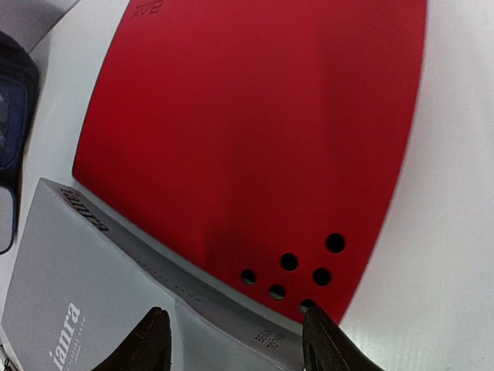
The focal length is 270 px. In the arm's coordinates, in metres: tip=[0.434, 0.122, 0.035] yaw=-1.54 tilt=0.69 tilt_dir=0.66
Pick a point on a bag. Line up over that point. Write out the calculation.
Bag: pixel (19, 106)
Where the gripper would land: (268, 300)
Offset right in the picture: about -0.321 m
Offset up in the picture: about 0.168 m
Picture right, in the arm's axes = (cos(yaw), sin(yaw)) = (cos(-1.54), sin(-1.54)) = (0.031, -1.000)
Picture up, in the arm's axes = (-sin(yaw), cos(yaw)) = (1.000, 0.031)
Move = offset right * picture right + offset up * picture up = -0.321 * (0.031, -1.000) + 0.168 * (1.000, 0.031) = (0.158, 0.326) m
New position = tip + move = (0.434, 0.122) + (0.158, 0.326) = (0.592, 0.448) m
Length of the move = sqrt(0.158^2 + 0.326^2) = 0.362 m
Lined up before moving (within 0.02 m)? 0.362 >= 0.02, so no
